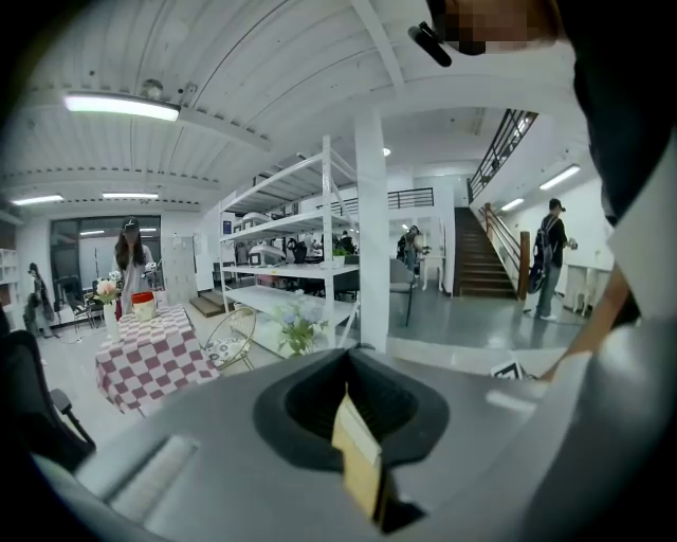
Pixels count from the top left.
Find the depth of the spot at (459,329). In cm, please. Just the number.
157.3
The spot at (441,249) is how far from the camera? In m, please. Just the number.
3.185
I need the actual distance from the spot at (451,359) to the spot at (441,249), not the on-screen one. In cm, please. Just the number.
268.0
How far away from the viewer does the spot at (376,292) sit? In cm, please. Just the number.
140.7
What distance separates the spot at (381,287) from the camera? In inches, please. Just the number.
55.3
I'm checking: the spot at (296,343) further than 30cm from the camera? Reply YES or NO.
YES
